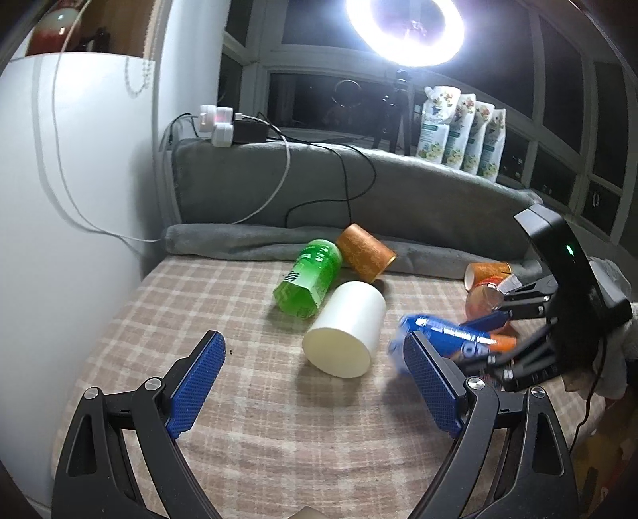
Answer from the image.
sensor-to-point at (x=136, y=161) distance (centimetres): 33.2
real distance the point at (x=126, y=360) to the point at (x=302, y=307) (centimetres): 24.1
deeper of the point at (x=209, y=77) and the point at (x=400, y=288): point at (x=209, y=77)
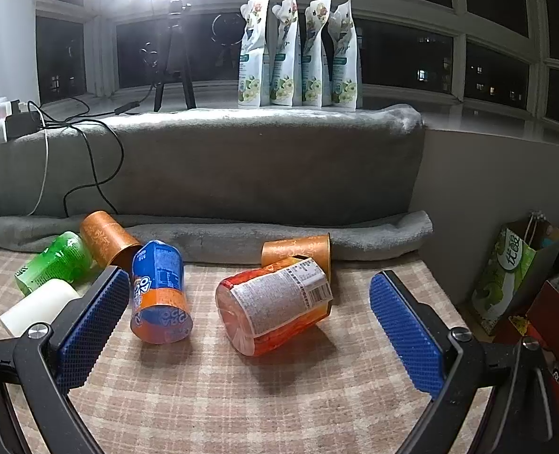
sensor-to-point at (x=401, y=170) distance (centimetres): 43.0
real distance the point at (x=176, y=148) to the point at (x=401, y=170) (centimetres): 34.5
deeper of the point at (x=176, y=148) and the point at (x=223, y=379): point at (x=176, y=148)
